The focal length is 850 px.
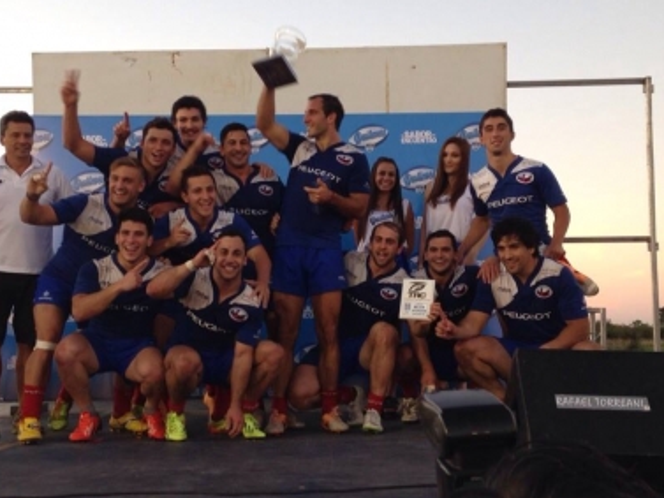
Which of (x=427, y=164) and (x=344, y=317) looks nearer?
(x=344, y=317)

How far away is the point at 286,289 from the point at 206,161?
0.92 meters

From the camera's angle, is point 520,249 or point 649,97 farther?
point 649,97

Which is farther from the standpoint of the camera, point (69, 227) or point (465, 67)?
point (465, 67)

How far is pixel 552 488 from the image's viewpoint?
0.67m

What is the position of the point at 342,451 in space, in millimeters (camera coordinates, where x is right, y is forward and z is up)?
(46, 3768, -890)

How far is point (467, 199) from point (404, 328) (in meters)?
0.92

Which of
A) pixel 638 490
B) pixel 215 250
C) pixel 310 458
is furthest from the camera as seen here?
pixel 215 250

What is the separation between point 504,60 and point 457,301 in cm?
219

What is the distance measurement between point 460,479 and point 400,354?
392 centimetres

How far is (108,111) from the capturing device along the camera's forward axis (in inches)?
252

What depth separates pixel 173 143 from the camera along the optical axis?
16.1ft

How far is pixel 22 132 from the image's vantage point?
467 cm

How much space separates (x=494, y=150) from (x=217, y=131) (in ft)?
7.47

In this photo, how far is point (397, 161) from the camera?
20.7 feet

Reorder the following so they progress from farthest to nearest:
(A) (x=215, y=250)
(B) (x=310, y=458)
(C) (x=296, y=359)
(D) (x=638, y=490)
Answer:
1. (C) (x=296, y=359)
2. (A) (x=215, y=250)
3. (B) (x=310, y=458)
4. (D) (x=638, y=490)

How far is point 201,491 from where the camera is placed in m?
2.85

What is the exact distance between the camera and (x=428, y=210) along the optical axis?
5569 mm

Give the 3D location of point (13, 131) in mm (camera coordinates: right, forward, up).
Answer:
(-1753, 4654, 650)

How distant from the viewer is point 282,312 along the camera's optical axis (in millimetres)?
4820

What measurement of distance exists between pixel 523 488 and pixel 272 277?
4243mm

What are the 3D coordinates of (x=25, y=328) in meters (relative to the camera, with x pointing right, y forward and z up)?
(-1.70, 4.71, -0.44)

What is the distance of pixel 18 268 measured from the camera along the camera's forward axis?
4.59m
